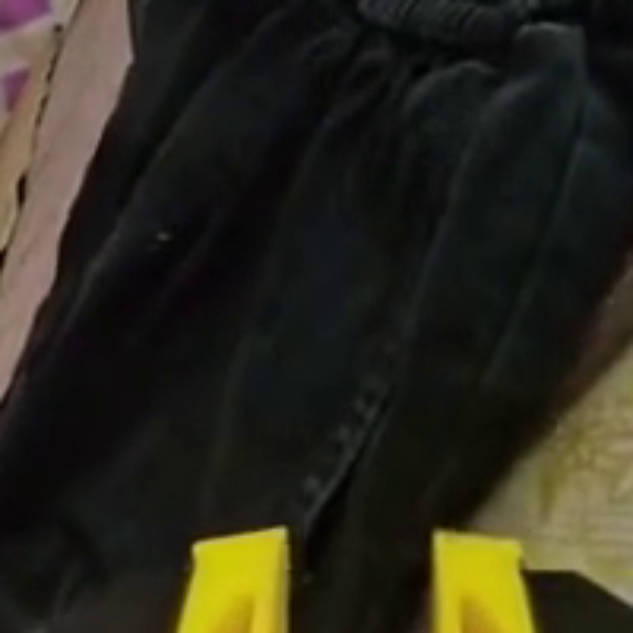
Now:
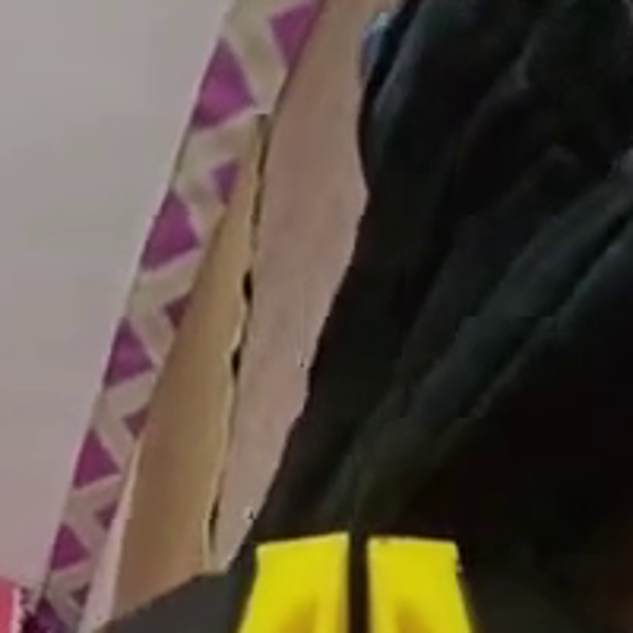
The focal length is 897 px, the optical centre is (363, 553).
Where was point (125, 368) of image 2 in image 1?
out of view
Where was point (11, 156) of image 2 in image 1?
out of view
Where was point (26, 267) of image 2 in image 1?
out of view
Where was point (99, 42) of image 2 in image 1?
out of view
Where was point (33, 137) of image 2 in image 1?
out of view
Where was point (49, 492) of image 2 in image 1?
out of view
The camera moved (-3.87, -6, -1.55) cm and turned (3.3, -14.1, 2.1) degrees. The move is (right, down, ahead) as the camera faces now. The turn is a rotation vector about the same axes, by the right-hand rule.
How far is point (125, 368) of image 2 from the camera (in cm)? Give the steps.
In image 1: out of view, so can't triangulate
Depth by eye ≈ 311.4 cm
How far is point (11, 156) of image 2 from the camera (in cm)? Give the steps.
In image 1: out of view, so can't triangulate
Depth by eye ≈ 256.7 cm
